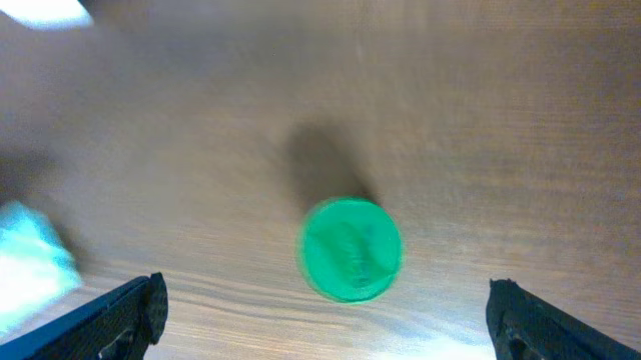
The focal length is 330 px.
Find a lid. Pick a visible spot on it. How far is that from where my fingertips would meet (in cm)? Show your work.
Where the fingertips would meet: pixel (316, 298), depth ≈ 9.5 cm
Lid: pixel (351, 249), depth ≈ 20.4 cm
Ahead = object depth − fingertip depth = 20.4 − 9.5 = 10.9 cm
Right of the fingertips ≈ 2.1 cm
Down from the fingertips ≈ 0.9 cm
Straight-line distance = √(ahead² + right² + down²) = √(10.9² + 2.1² + 0.9²) = 11.1 cm
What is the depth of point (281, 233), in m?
0.292
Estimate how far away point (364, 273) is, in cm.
20.3
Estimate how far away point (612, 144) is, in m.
0.269
